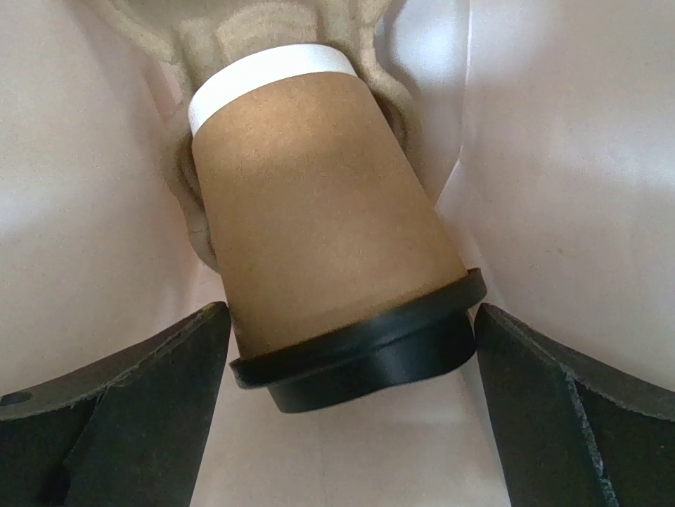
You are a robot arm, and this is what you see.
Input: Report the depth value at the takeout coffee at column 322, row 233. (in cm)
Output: About 12.4 cm.
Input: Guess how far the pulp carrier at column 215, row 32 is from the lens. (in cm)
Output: It's roughly 15.6 cm from the lens.
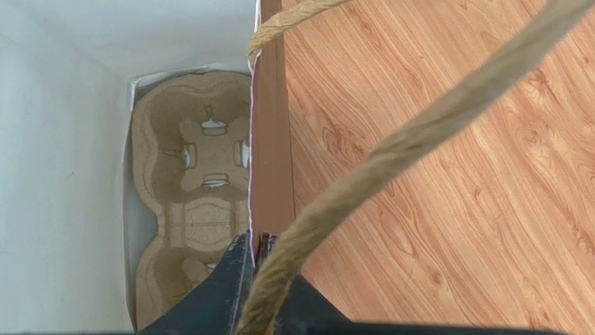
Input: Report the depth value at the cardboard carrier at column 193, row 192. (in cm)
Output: About 37.0 cm.
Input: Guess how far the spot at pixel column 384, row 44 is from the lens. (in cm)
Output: It's roughly 44.2 cm from the lens.
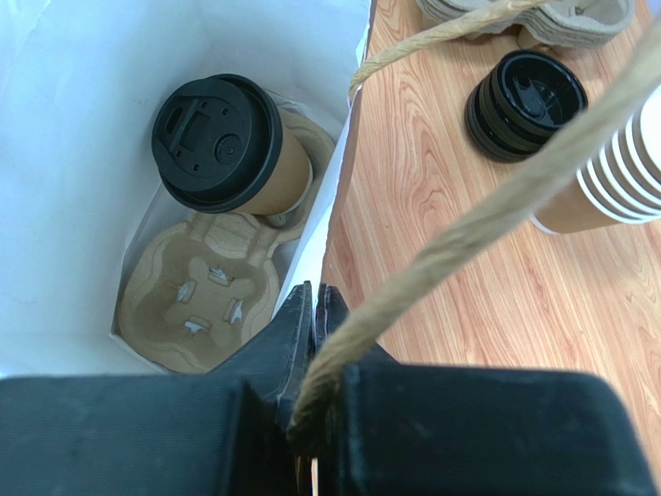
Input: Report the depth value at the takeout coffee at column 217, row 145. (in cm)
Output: About 25.8 cm.
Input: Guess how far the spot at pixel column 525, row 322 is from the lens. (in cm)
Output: It's roughly 42.0 cm from the lens.
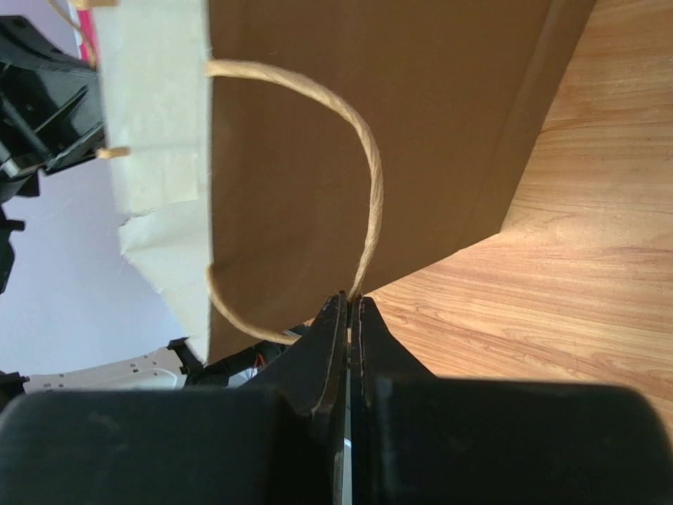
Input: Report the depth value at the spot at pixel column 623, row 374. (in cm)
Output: About 33.3 cm.
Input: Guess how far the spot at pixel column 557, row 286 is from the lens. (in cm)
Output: It's roughly 35.5 cm from the lens.
